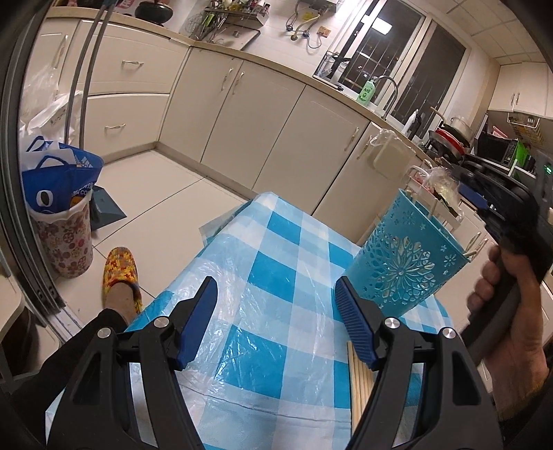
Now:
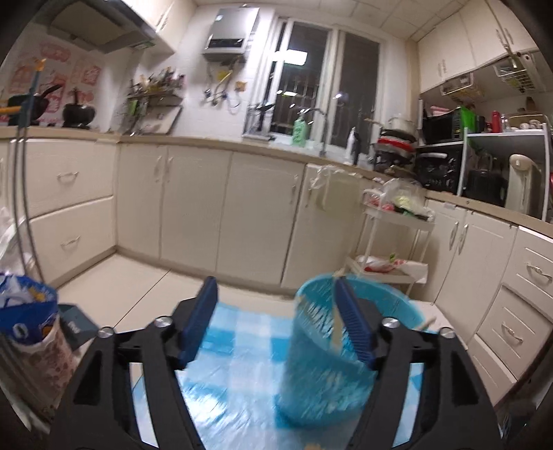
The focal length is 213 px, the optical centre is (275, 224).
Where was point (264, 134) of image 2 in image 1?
[333, 82]
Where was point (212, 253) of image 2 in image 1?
[255, 171]
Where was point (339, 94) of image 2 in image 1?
[413, 75]
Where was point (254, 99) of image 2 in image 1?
[334, 48]
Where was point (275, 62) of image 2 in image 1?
[362, 23]
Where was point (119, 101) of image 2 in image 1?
[195, 11]
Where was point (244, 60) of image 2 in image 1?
[335, 10]
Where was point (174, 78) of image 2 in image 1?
[259, 4]
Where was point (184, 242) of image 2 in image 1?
[230, 154]
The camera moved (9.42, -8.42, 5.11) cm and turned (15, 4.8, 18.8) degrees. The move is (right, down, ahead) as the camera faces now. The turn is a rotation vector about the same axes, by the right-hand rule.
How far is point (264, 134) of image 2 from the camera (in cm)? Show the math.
Match in image 1: (333, 82)
Lens distortion: too large to triangulate
Depth ≈ 158.4 cm
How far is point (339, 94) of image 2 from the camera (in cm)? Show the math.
Match in image 1: (413, 75)
Lens distortion: too large to triangulate
Depth ≈ 149.7 cm
